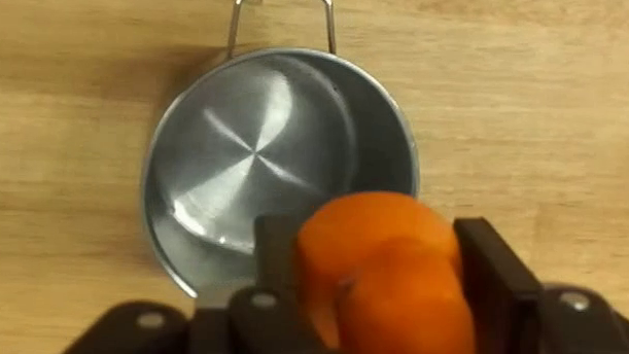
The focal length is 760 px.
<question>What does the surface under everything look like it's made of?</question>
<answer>Light-coloured wood</answer>
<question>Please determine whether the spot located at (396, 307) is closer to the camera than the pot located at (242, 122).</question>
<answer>yep</answer>
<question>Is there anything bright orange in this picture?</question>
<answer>Yes, there is something bright orange near the bottom.</answer>
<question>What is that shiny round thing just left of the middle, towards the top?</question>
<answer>It is a metal pot.</answer>
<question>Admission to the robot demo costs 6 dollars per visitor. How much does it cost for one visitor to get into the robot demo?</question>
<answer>6 dollars</answer>
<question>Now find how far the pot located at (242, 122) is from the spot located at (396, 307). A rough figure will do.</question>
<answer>about 17 centimetres</answer>
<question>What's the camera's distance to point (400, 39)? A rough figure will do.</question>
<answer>about 32 centimetres</answer>
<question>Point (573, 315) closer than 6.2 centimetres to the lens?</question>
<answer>nope</answer>
